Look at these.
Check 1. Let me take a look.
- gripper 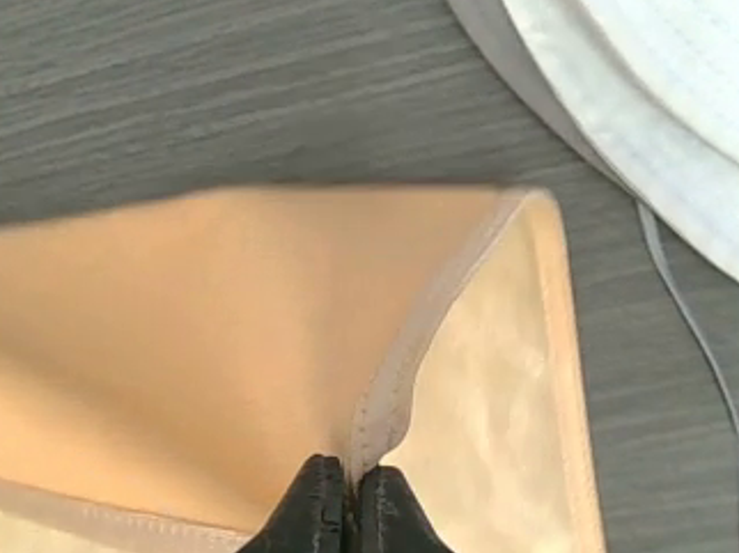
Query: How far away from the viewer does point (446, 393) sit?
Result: 241 millimetres.
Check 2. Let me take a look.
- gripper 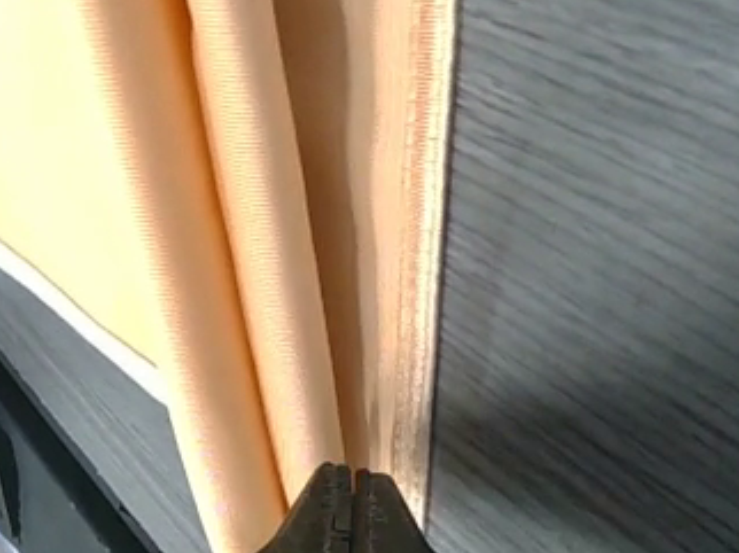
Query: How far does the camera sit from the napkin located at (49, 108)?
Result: 221 millimetres.
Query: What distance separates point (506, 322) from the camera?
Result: 125 millimetres.
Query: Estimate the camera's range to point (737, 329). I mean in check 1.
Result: 237 millimetres.
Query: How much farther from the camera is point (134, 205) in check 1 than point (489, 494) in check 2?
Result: 127 millimetres.
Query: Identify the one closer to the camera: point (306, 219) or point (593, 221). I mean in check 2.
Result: Point (593, 221).
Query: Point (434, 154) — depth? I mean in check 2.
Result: 126 millimetres.
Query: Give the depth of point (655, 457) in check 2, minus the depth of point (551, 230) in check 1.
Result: -132 millimetres.
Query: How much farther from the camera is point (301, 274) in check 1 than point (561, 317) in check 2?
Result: 129 millimetres.
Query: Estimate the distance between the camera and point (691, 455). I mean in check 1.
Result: 237 millimetres.
